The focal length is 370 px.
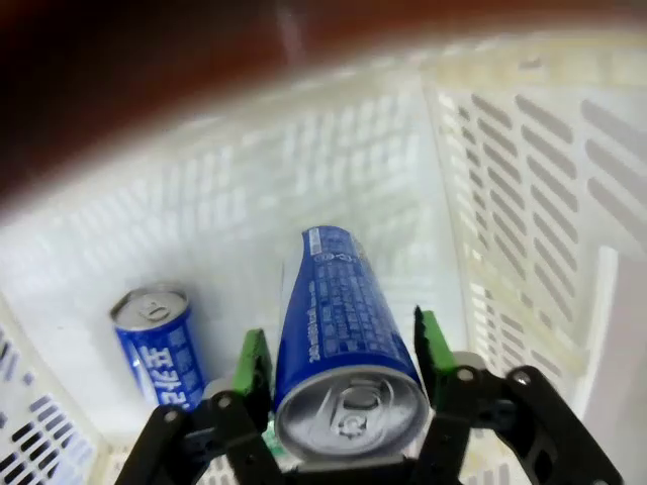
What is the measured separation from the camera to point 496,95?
0.126 meters

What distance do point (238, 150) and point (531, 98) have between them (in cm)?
15.4

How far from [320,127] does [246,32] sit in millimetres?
70

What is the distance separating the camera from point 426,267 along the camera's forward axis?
0.238 m

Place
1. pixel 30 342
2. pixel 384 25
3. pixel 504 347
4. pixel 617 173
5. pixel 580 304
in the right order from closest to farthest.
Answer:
pixel 617 173 → pixel 580 304 → pixel 384 25 → pixel 504 347 → pixel 30 342

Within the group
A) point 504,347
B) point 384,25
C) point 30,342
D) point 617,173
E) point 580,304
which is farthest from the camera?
point 30,342

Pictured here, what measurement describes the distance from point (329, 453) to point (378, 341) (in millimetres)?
43

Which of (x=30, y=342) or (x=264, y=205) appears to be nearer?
(x=264, y=205)

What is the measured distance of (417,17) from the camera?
17.8cm

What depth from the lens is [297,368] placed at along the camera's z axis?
11.0cm

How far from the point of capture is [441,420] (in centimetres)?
8.5

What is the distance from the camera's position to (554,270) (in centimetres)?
12.6

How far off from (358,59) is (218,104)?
0.082 metres

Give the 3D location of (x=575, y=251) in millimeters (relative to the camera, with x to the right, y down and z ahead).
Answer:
(89, 1, 108)

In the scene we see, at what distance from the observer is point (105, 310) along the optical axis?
0.235 m

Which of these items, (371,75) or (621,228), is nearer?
(621,228)

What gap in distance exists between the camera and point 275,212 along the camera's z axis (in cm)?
21.7

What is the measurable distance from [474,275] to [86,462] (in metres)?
0.379

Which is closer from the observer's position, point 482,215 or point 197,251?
point 482,215

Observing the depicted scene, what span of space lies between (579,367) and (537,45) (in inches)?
7.77

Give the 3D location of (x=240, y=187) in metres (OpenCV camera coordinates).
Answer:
(-0.049, -0.036, 0.209)

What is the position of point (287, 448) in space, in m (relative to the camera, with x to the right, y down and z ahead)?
(-0.012, 0.067, 0.111)

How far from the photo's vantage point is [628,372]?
320 mm
